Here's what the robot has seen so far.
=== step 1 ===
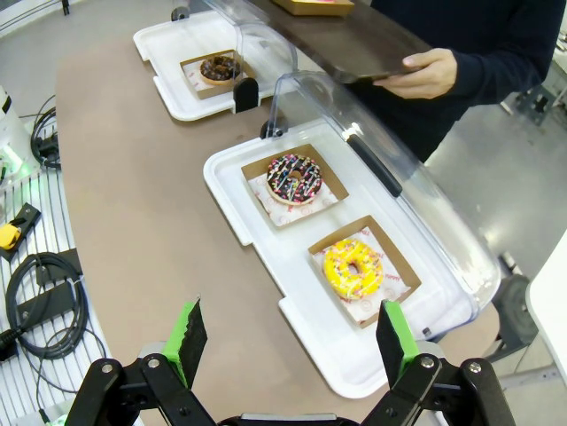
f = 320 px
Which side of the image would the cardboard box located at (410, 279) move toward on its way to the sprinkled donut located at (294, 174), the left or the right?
left
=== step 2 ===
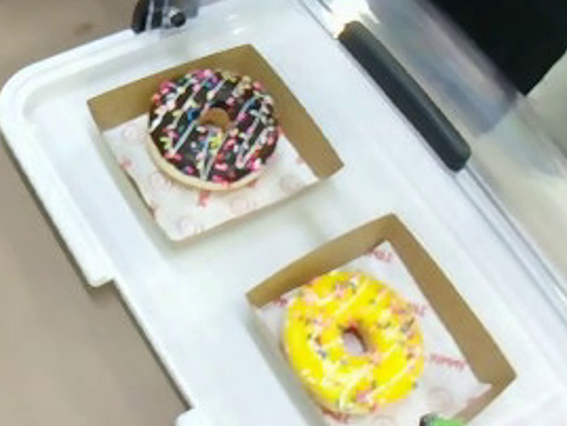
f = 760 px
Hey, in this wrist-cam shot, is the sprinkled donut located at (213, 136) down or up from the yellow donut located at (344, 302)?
up
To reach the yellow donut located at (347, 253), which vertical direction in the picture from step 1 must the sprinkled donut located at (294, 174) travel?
down
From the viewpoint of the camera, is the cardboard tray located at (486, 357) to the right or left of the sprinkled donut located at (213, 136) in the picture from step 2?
right
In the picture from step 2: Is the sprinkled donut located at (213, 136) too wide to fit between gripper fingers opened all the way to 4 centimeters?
yes
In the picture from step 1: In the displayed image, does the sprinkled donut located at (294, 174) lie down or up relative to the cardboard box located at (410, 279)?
up
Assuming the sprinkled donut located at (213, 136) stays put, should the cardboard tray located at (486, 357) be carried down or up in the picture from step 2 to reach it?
up
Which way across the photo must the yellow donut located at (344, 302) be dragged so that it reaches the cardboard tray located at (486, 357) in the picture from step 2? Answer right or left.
right
